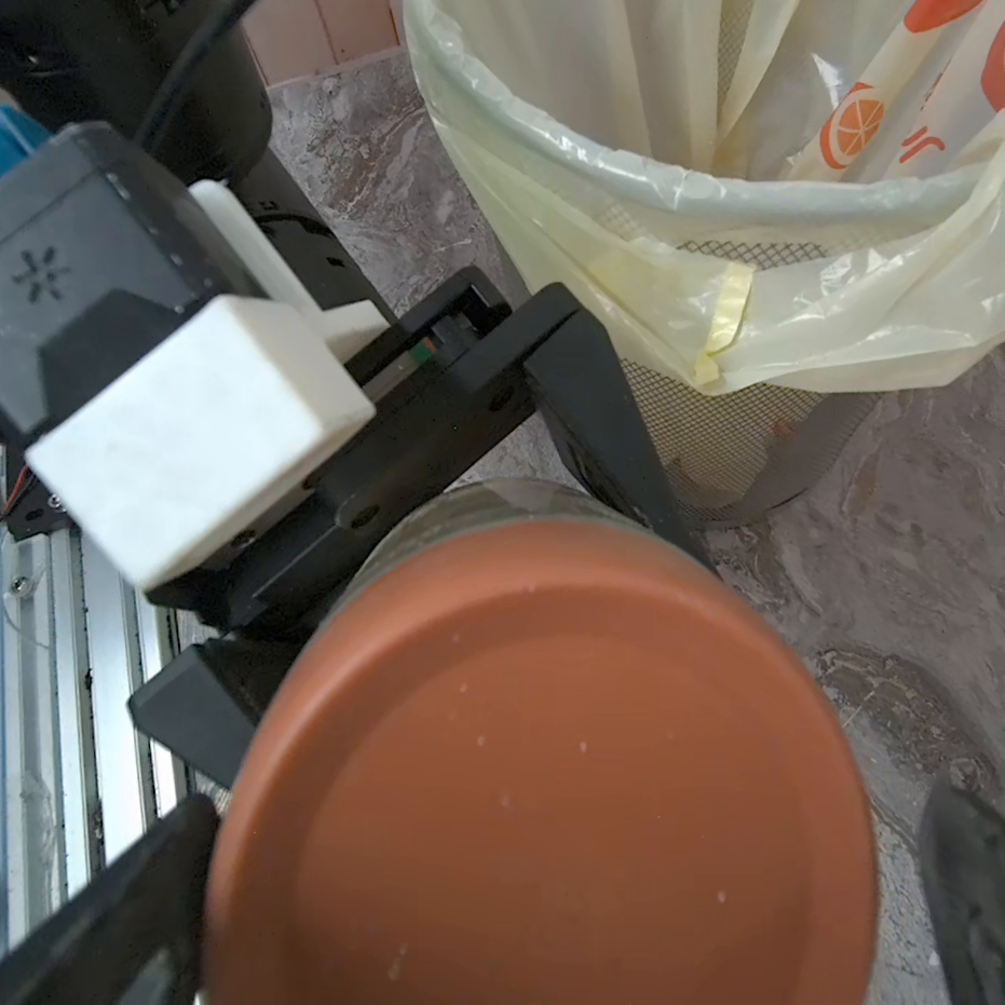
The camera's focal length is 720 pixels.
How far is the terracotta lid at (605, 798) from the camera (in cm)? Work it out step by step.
Actual size ≈ 6.8 cm
Edge pixels: (233, 800), (866, 798)
Size in the image = √((866 − 233)² + (800 − 798)²) = 633 px
Distance from the camera = focal length × actual size / size in the image = 720 × 6.8 / 633 = 7.7 cm
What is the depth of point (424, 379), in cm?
16.2
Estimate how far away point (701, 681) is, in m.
0.078
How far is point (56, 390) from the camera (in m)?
0.081
